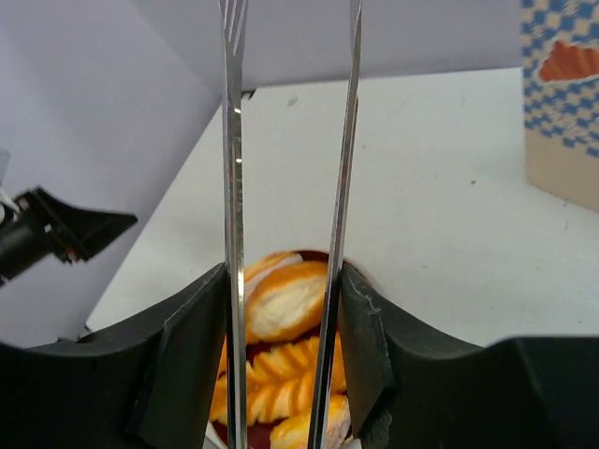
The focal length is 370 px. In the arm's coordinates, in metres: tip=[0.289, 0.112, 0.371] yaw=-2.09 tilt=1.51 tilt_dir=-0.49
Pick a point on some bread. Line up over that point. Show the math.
Bread: pixel (290, 435)
Going straight down, the gripper lands at: (452, 408)
Offset right in the image ~ -0.171 m
Offset up in the image ~ -0.024 m
Image right, in the arm's axes = (cos(yaw), sin(yaw)) = (cos(-2.09), sin(-2.09)) = (-0.496, -0.868)
Image up, in the arm's axes = (-sin(yaw), cos(yaw)) = (0.868, -0.496)
Move = offset right * image right + offset up * image up = -0.171 * (-0.496, -0.868) + (-0.024) * (0.868, -0.496) = (0.064, 0.160) m
New position = tip + move = (0.289, 0.112) + (0.064, 0.160) = (0.353, 0.272) m
Length of the move = sqrt(0.064**2 + 0.160**2) = 0.172 m
Lined up before the move (within 0.02 m)? 0.172 >= 0.02, so no
